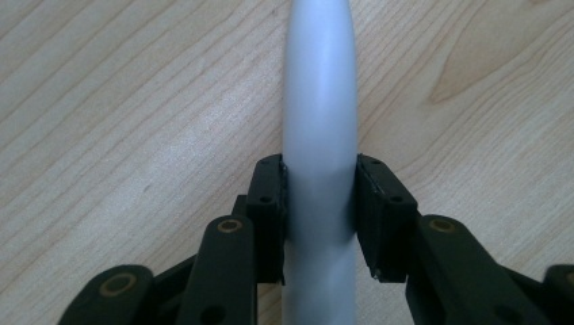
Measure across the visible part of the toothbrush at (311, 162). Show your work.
True span ~ 2.1 cm
Opposite edges: (286, 162), (355, 162)
Span in the image = 355 - 286 = 69 px
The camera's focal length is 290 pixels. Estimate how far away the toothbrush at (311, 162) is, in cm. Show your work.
Distance from the camera = focal length * true span / span in the image = 290 * 2.1 / 69 = 8.8 cm
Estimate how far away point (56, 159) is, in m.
0.106
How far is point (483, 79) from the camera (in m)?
0.115
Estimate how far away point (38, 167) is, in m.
0.106
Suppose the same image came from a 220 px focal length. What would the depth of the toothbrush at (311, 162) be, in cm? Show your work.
Distance from the camera = focal length * true span / span in the image = 220 * 2.1 / 69 = 6.7 cm
